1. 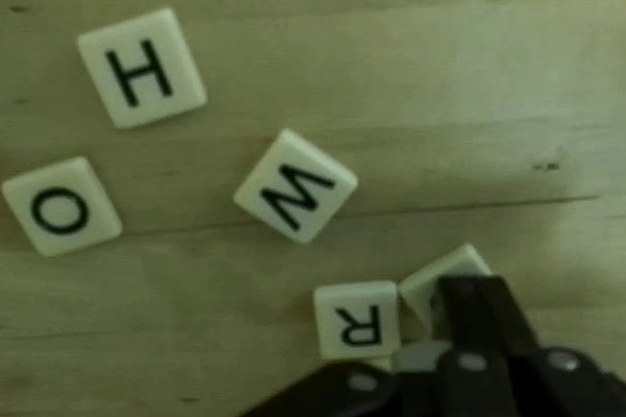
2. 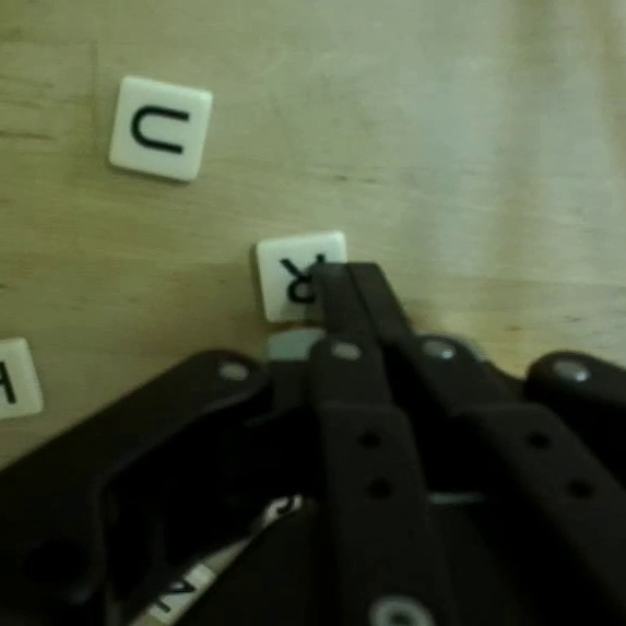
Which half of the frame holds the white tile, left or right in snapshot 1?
left
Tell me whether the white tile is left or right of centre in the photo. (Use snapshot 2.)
left
